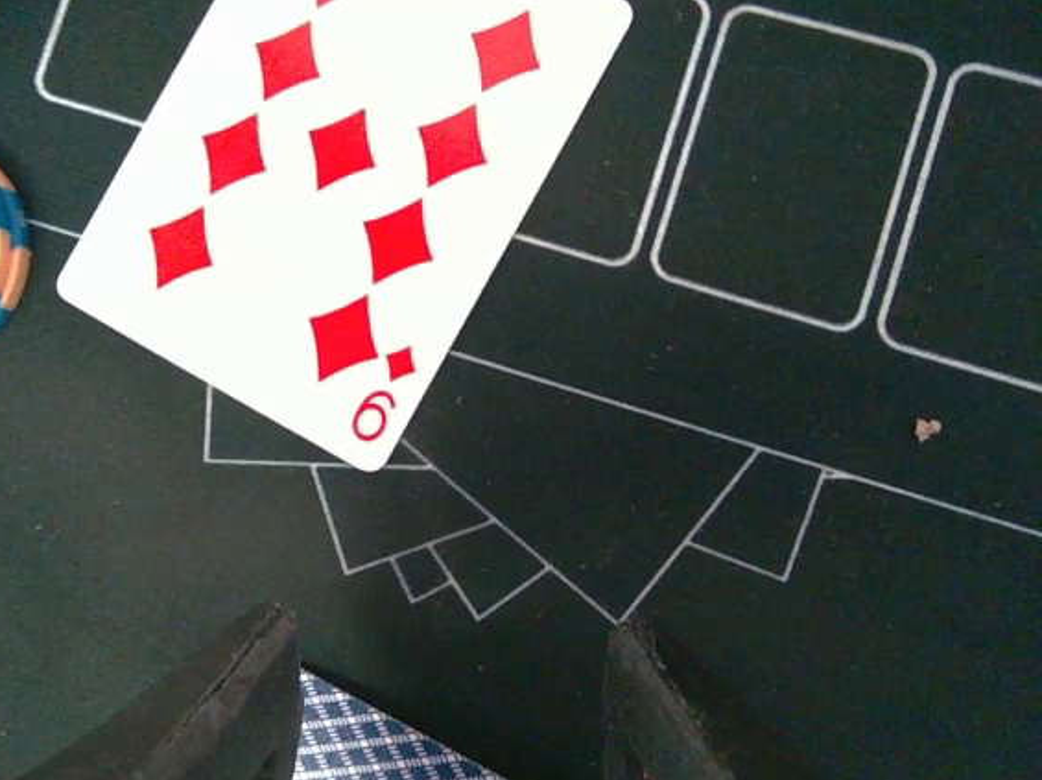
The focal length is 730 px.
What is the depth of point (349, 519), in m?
0.11
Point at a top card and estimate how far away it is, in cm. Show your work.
Position in the image: (318, 198)
Edge pixels: (182, 61), (507, 243)
Apparent size = sqrt((507 - 182)**2 + (243 - 61)**2) = 372 px
True size ~ 6.2 cm
Depth = focal length * true size / apparent size = 730 * 6.2 / 372 = 12.2 cm
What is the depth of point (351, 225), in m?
0.12
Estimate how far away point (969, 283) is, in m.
0.11
